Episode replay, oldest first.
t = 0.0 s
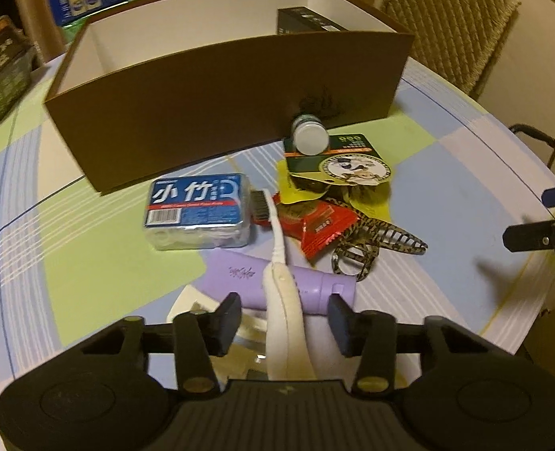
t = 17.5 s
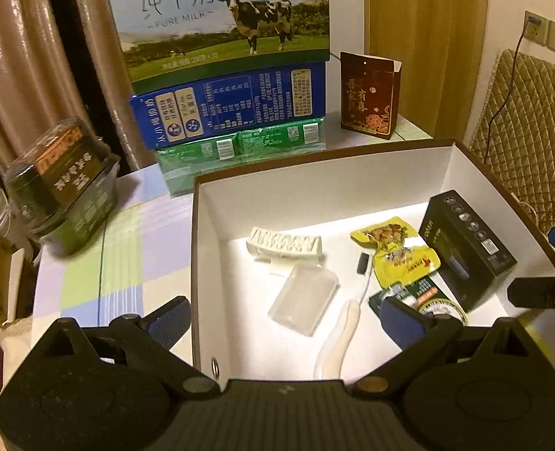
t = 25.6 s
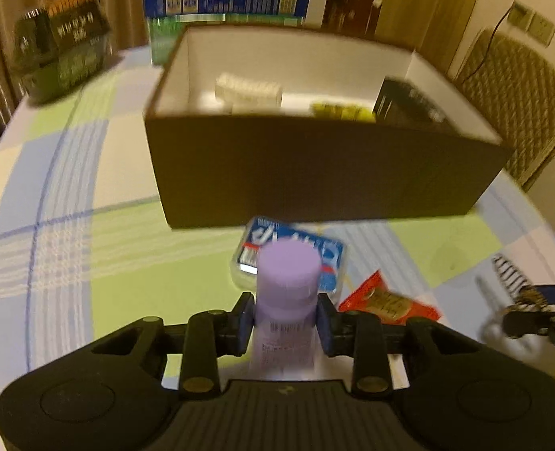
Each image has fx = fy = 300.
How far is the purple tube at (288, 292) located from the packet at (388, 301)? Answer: Approximately 136 mm.
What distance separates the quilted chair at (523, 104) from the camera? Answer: Approximately 599 mm.
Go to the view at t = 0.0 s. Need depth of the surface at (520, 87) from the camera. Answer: Approximately 577 mm.
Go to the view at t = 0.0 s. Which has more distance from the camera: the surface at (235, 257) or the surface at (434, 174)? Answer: The surface at (434, 174).
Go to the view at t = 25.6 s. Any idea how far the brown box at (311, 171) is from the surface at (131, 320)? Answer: Approximately 187 mm.
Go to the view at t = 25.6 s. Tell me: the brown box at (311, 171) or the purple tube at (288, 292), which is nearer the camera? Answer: The purple tube.
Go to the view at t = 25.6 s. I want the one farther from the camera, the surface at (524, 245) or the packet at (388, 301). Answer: The surface at (524, 245).
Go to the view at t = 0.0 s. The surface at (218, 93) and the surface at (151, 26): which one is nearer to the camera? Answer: The surface at (218, 93).
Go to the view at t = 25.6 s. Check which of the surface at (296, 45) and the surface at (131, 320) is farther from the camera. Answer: The surface at (296, 45).
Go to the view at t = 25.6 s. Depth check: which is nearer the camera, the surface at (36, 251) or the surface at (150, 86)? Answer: The surface at (36, 251).
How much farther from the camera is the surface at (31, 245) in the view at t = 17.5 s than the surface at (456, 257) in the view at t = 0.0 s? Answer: 932 mm.
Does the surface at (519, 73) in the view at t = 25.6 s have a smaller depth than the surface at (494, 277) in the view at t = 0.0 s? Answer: No.
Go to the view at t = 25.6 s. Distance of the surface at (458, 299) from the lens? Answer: Approximately 252 mm.
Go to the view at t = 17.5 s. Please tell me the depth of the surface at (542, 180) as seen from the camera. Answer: Approximately 601 mm.
